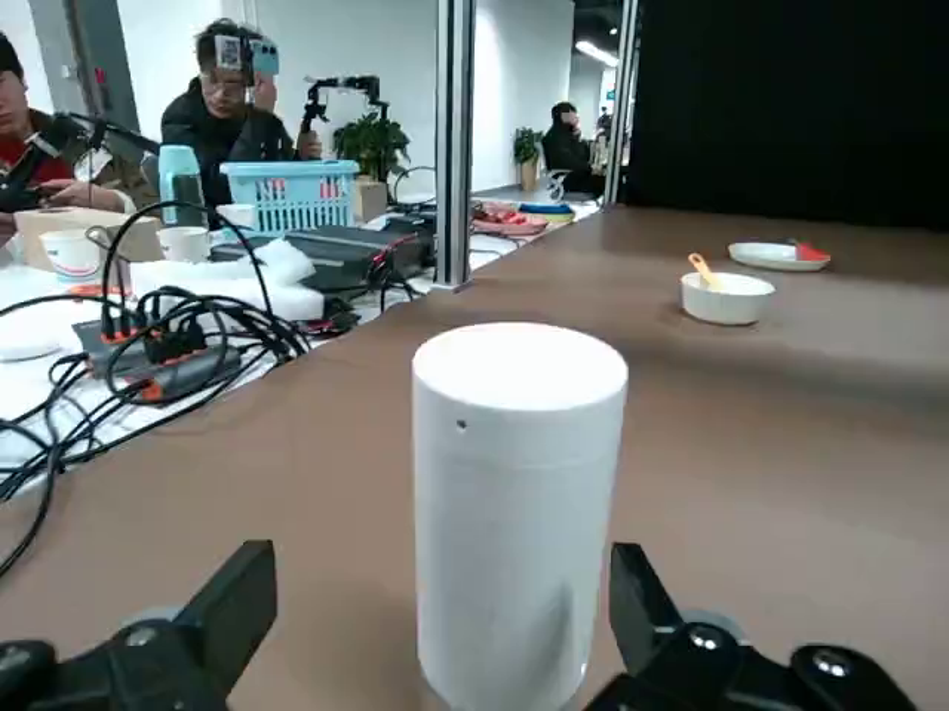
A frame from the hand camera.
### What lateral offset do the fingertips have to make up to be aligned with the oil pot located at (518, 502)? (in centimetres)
Right by 1.9 cm

